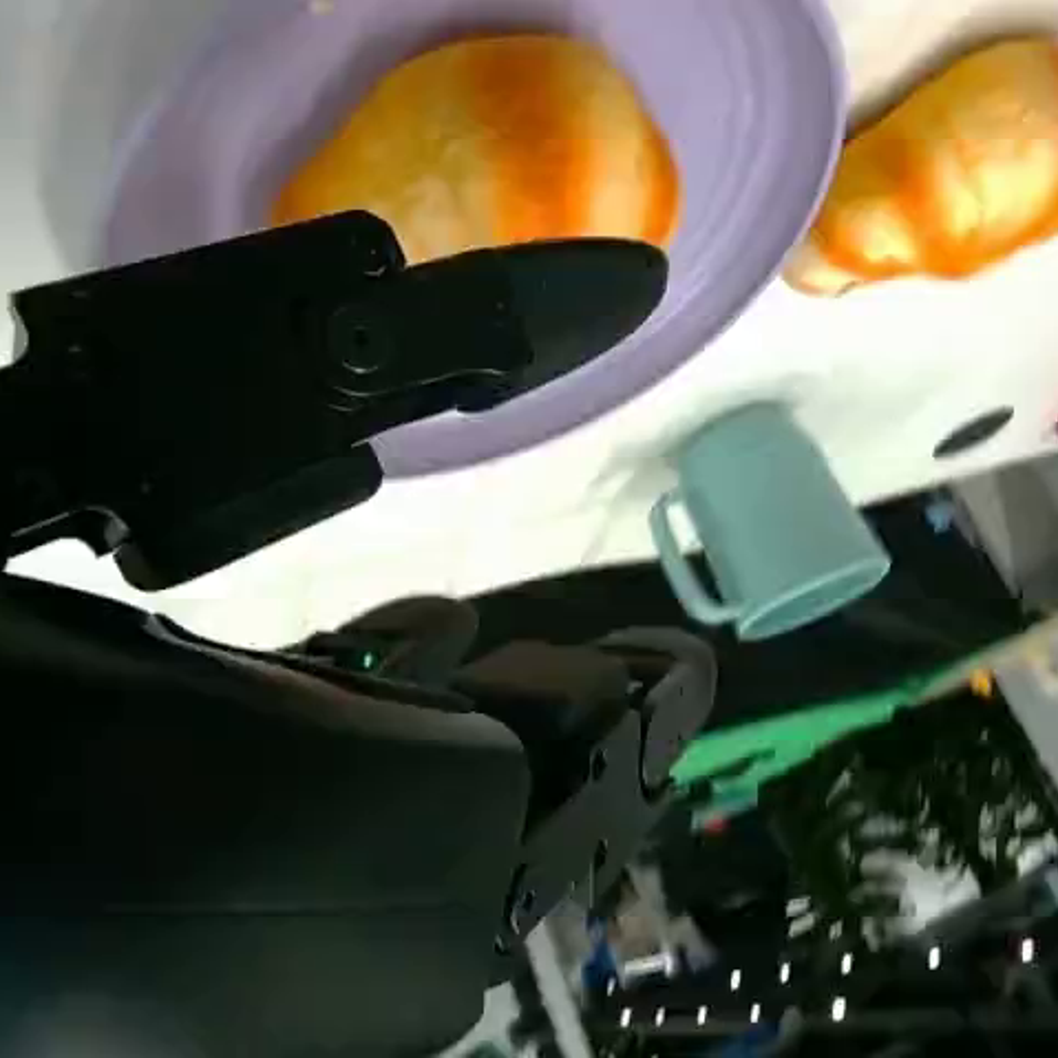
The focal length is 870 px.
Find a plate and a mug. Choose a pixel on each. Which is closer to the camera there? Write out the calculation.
Plate: at (778, 131), depth ≈ 23.8 cm
Mug: at (767, 531), depth ≈ 39.7 cm
Compare the depths: 23.8 < 39.7
Closer: plate
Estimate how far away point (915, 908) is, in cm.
391.4
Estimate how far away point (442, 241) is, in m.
0.182
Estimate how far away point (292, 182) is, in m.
0.199
